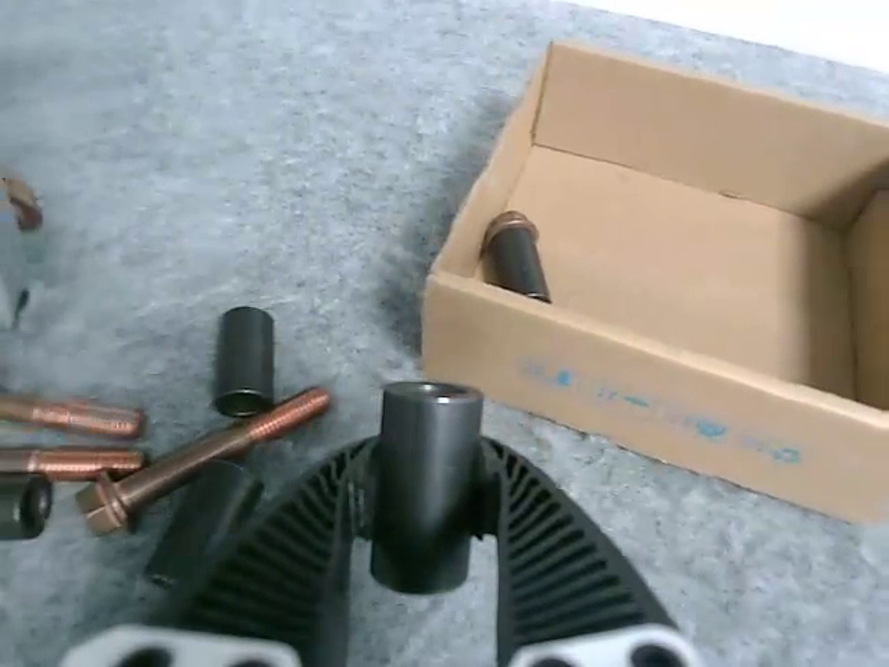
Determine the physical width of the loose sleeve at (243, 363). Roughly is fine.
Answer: 17 mm
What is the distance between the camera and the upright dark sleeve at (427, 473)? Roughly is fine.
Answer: 113 mm
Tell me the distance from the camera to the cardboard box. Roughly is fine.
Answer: 179 mm
